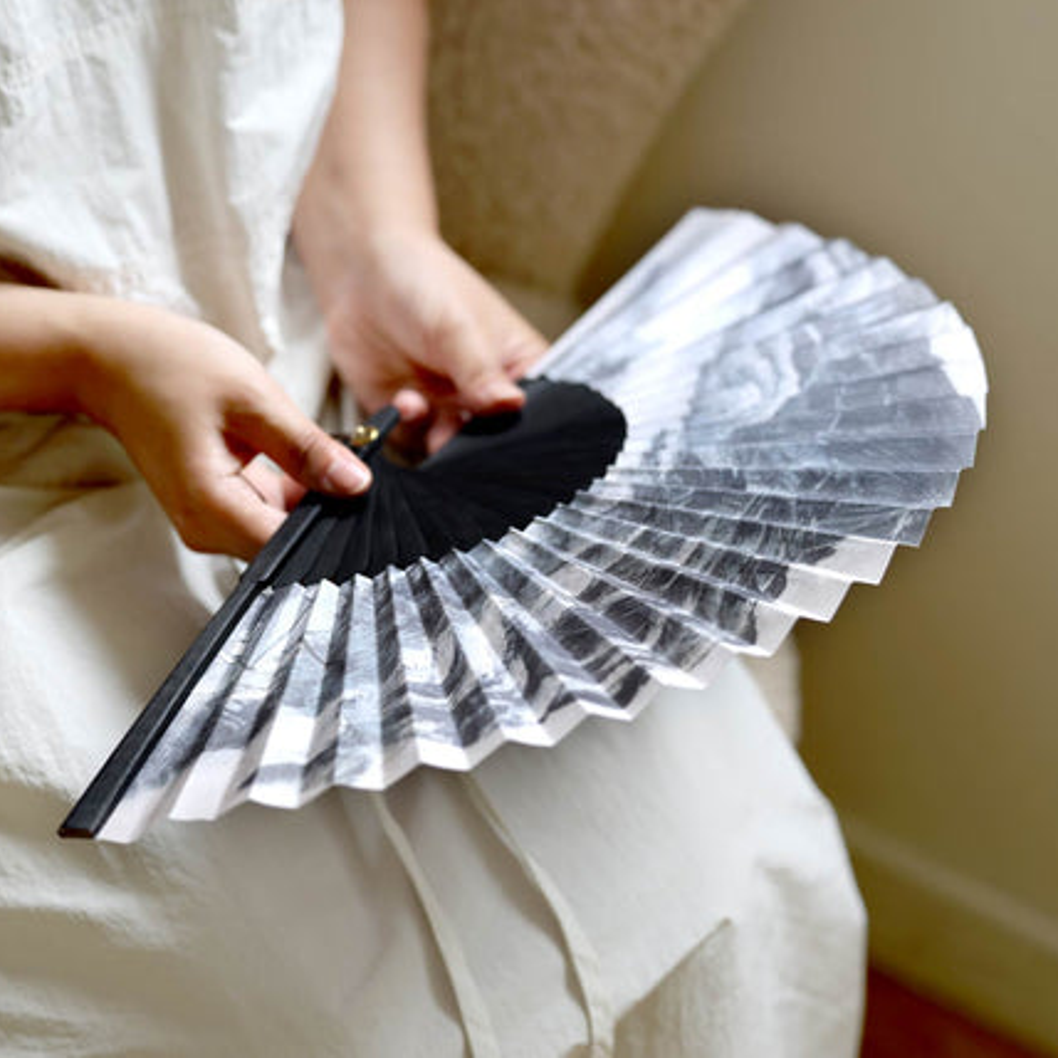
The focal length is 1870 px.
If the black fan guard stick seen at x=208, y=648 and the white fan paper seen at x=624, y=567 were placed side by side, the bigger would be the white fan paper.
Relative to the camera, the black fan guard stick seen at x=208, y=648 sits at a depth of 69.6 cm.
The distance from the camera to the white fan paper seen at x=624, y=567 is 71.7 cm.
